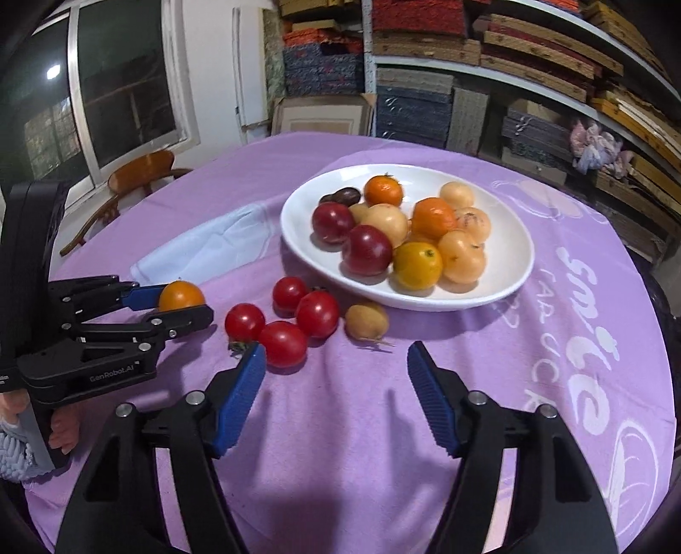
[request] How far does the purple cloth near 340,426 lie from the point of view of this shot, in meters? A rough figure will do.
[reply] 0.14
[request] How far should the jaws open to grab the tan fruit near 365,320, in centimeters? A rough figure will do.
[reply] 3
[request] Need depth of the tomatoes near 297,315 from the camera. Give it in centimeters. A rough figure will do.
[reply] 18
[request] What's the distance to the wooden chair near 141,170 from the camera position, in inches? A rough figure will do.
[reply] 30
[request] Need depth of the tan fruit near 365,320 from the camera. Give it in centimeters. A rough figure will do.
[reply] 17
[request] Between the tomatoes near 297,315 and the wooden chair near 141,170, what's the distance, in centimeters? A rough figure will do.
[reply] 106
